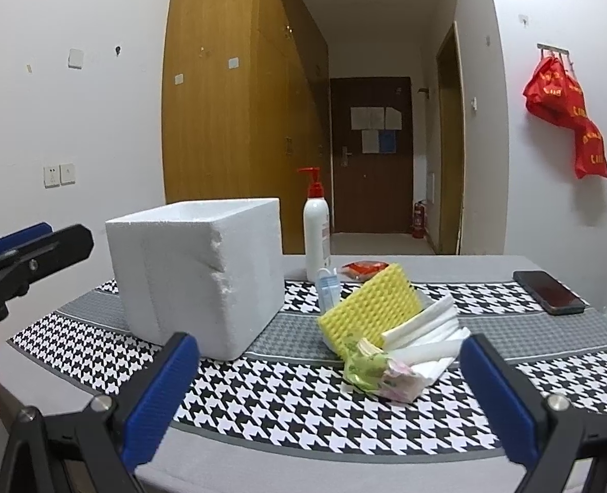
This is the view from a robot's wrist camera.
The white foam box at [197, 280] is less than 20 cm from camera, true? no
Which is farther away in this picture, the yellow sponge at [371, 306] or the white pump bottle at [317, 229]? the white pump bottle
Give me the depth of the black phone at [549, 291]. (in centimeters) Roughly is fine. 39 cm
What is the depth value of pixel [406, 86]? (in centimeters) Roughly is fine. 346 cm
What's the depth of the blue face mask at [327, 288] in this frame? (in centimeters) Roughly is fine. 34 cm
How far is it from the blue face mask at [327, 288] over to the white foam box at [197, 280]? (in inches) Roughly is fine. 5 in
